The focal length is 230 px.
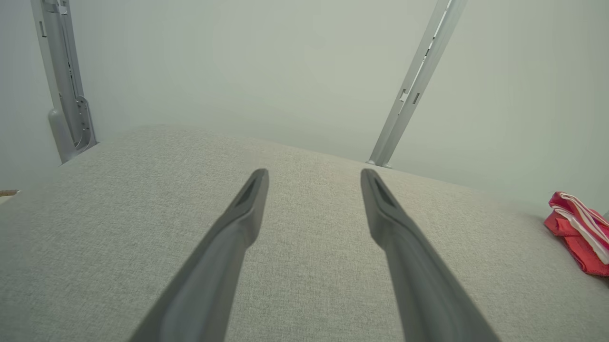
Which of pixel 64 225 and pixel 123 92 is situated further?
pixel 123 92

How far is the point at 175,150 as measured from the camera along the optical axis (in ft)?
1.229

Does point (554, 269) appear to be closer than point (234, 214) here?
No

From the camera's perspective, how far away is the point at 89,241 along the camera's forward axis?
0.215 meters

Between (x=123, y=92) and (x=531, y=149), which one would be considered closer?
(x=123, y=92)

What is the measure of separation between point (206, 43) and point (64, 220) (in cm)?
56.9

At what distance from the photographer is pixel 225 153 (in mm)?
398

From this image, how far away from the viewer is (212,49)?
2.114 feet

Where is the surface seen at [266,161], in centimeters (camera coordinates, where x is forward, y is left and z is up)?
(40.0, 6.7, 0.3)

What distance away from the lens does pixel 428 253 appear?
6.5 centimetres

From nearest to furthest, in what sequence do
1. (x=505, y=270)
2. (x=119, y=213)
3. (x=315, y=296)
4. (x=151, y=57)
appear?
(x=315, y=296) → (x=119, y=213) → (x=505, y=270) → (x=151, y=57)

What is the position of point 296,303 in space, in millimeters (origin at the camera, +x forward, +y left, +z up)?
(211, 8, -130)

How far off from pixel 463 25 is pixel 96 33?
3.360 ft

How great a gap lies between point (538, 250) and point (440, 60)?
538mm

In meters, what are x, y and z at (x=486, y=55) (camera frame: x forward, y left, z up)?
(0.655, -0.528, 0.315)

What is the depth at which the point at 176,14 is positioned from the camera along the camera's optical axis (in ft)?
1.965

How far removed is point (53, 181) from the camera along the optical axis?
10.88 inches

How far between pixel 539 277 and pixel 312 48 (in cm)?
66.7

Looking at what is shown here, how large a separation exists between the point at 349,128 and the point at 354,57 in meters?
0.216

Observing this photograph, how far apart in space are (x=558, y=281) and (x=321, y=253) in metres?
0.361

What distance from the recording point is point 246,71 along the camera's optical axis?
2.214ft

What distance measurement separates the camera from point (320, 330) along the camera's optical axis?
0.649 ft

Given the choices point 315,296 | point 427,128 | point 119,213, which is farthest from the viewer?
point 427,128
